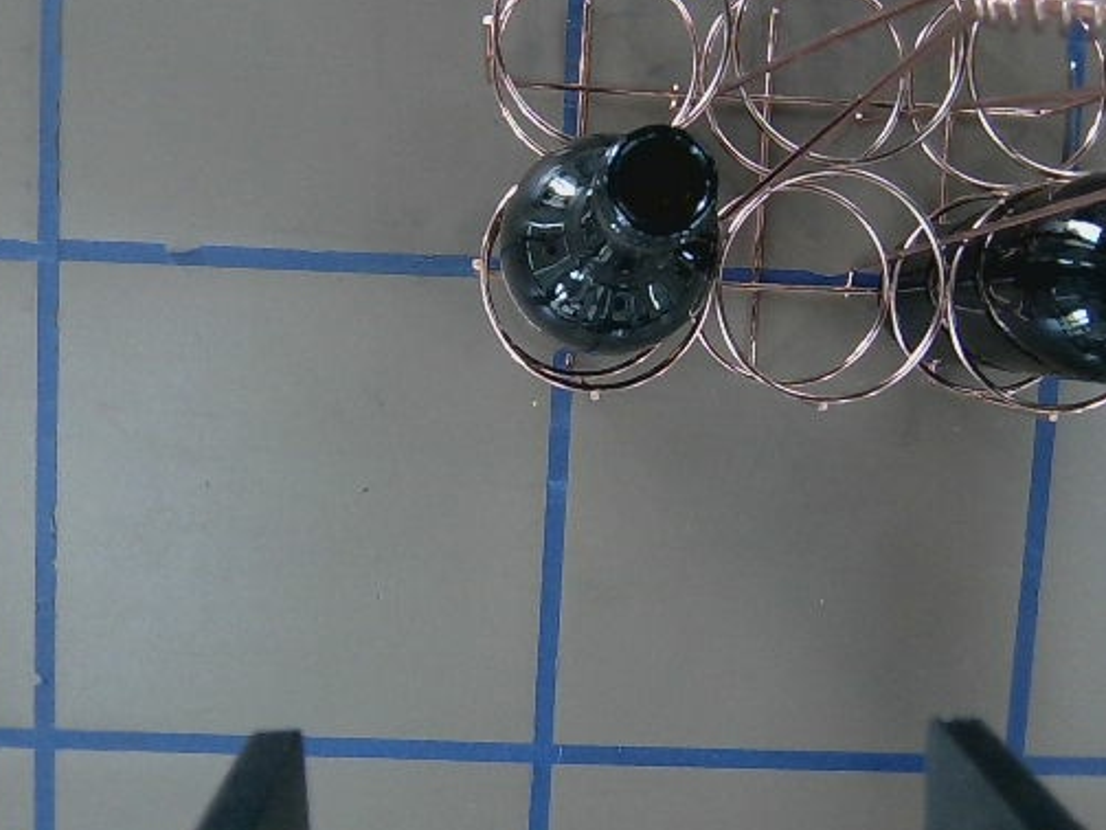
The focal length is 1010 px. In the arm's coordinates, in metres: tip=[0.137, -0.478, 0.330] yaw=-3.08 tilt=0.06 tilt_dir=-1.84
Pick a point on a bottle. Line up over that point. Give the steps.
Bottle: at (600, 260)
Where the gripper would land: (548, 467)
Gap right in the image ≈ 0.011 m
Gap up in the image ≈ 0.086 m
Image right, in the arm's axes = (cos(yaw), sin(yaw)) = (cos(-3.08), sin(-3.08)) = (-0.998, -0.062)
Image up, in the arm's axes = (-sin(yaw), cos(yaw)) = (0.062, -0.998)
Move = gap right × image right + gap up × image up = 0.011 × (-0.998, -0.062) + 0.086 × (0.062, -0.998) = (-0.006, -0.087) m
Target = tip + move = (0.137, -0.478) + (-0.006, -0.087) = (0.131, -0.565) m
Length of the move = √((-0.006)² + (-0.087)²) = 0.087 m
Lined up before moving (within 0.02 m)? 0.087 ≥ 0.02, so no
